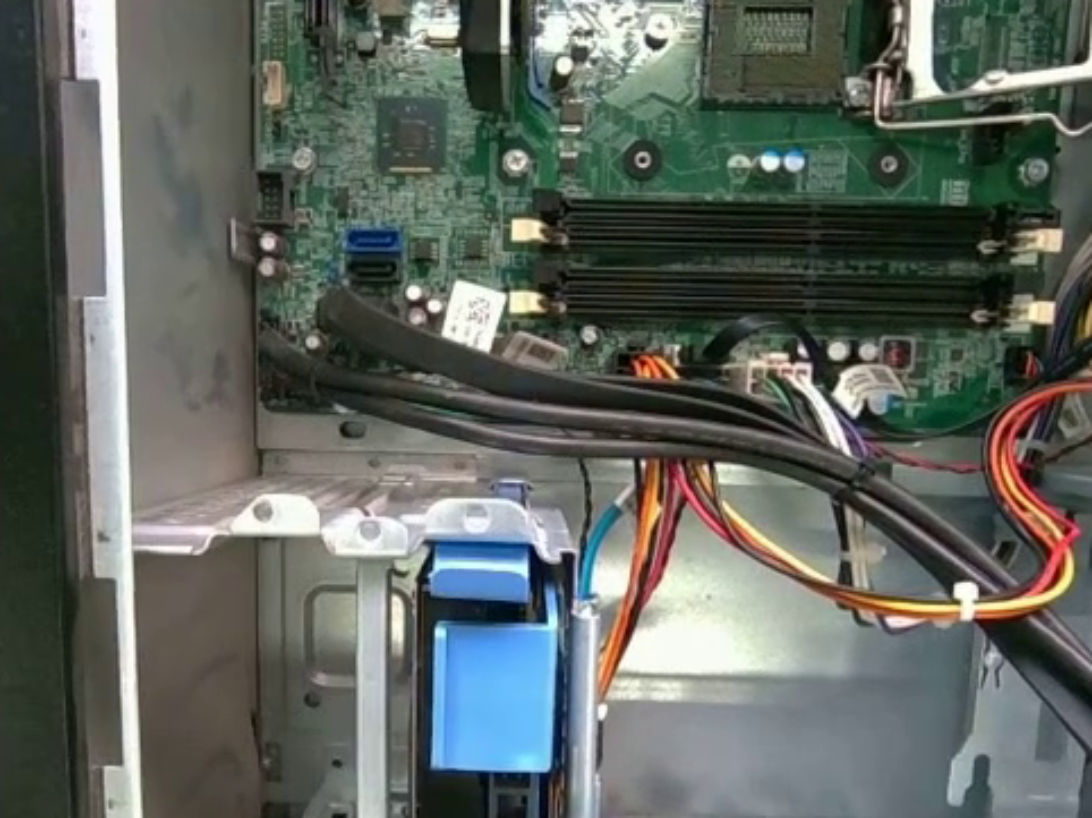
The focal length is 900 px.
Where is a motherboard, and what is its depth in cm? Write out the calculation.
Location: (578, 173)
Edges: (260, 190), (1048, 203)
Size in pixels = √((1048 - 260)² + (203 - 190)²) = 788 px
Real size ≈ 24.3 cm
Distance from the camera = focal length × real size / size in pixels = 900 × 24.3 / 788 = 27.8 cm
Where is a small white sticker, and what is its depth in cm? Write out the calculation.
Location: (472, 309)
Edges: (463, 342), (482, 286)
Size in pixels = √((482 - 463)² + (342 - 286)²) = 59 px
Real size ≈ 1.4 cm
Distance from the camera = focal length × real size / size in pixels = 900 × 1.4 / 59 = 21.4 cm
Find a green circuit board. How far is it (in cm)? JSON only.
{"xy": [447, 191], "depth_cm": 28.0}
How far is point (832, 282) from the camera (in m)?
0.275
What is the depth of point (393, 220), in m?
0.282
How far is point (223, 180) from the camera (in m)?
0.257
